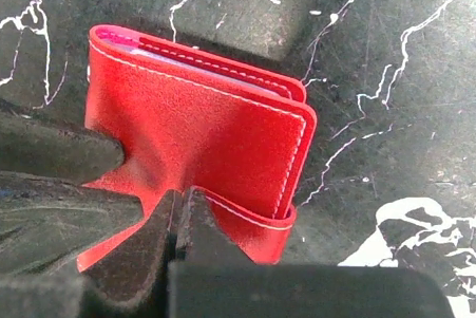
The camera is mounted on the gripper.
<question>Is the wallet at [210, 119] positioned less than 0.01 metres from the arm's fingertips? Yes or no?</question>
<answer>No.</answer>
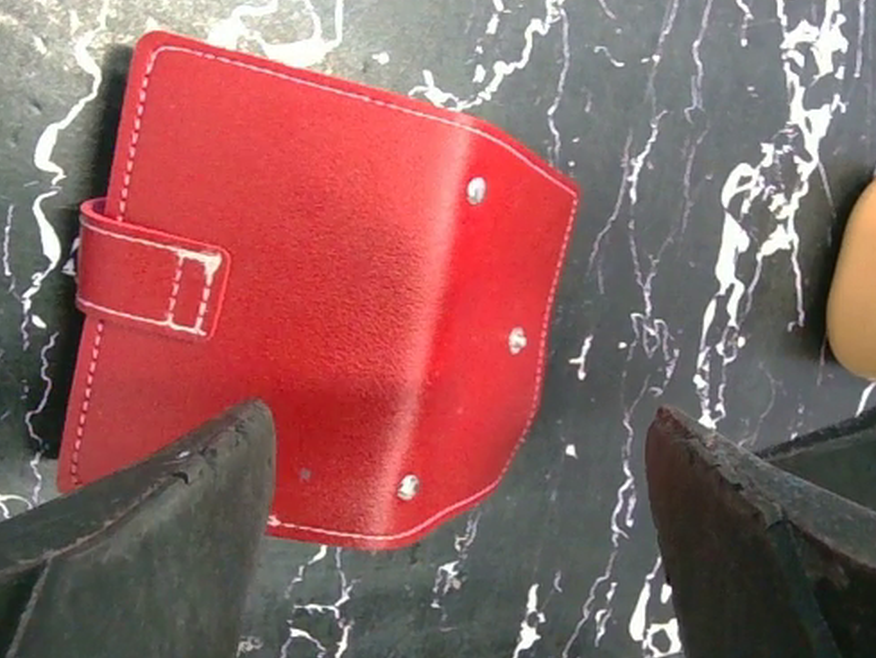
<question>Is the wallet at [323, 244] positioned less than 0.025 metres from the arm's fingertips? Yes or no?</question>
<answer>No.</answer>
